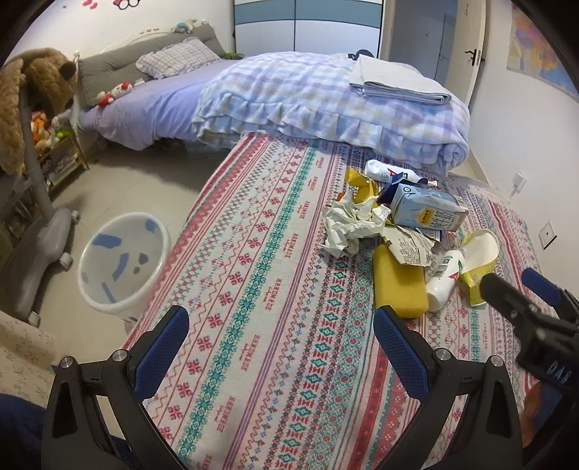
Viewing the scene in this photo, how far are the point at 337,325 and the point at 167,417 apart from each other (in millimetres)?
209

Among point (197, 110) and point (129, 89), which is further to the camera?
point (129, 89)

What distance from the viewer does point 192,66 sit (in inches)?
47.19

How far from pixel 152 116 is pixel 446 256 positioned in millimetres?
1017

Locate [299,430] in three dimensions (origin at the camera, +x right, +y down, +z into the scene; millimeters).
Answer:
(16, 176, 161)

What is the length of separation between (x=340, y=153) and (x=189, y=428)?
53.0 cm

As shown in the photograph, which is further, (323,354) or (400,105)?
(400,105)

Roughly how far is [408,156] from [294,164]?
24.7 cm

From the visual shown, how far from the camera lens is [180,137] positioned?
2.325 feet

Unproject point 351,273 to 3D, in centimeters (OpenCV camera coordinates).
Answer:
(8.5, 3.5, 27.3)

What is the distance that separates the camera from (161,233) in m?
0.327

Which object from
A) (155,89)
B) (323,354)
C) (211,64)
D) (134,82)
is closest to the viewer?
(323,354)

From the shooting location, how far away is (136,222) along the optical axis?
0.355 m

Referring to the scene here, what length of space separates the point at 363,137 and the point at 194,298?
0.405m

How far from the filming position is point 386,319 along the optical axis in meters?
0.086

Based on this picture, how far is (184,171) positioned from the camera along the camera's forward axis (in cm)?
94.1

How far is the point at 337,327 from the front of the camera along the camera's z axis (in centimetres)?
23.0

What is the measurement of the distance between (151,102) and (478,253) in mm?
1101

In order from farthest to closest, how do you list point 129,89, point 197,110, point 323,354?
point 129,89 > point 197,110 > point 323,354

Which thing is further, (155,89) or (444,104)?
(155,89)

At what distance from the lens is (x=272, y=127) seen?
1.558 feet

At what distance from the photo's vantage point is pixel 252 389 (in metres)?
0.186

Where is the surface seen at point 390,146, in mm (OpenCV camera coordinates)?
(218, -201, 393)
